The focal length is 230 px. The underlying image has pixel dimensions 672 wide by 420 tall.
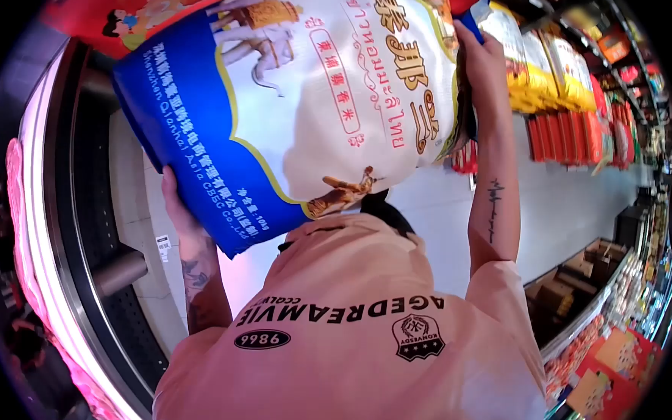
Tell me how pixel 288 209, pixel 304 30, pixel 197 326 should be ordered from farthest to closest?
pixel 197 326 → pixel 288 209 → pixel 304 30

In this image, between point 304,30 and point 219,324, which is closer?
point 304,30

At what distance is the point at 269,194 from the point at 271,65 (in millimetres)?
125

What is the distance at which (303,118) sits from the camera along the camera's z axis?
0.641 feet

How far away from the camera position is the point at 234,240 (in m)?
0.260

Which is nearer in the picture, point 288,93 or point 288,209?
point 288,93

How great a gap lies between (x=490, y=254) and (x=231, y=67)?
39.2 centimetres

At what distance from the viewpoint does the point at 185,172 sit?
0.633 ft

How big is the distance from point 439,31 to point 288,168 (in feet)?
0.772

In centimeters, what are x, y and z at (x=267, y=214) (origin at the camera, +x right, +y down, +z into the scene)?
(-7.3, 0.4, 24.2)

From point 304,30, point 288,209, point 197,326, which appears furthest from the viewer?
point 197,326

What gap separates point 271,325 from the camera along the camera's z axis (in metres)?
0.205

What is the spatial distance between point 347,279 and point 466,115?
10.68 inches

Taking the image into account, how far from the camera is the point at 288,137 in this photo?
200 millimetres

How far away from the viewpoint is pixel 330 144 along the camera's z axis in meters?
0.214

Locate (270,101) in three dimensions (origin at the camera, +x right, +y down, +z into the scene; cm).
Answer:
(-5.5, -9.3, 17.8)

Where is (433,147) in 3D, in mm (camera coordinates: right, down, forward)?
(122, -79, 267)

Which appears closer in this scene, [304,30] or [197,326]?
[304,30]

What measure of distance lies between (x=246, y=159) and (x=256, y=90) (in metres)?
0.064

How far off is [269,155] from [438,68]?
0.210m

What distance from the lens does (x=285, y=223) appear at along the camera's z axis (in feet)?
0.861

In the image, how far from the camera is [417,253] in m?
0.459

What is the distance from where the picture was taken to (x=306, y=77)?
0.176 metres
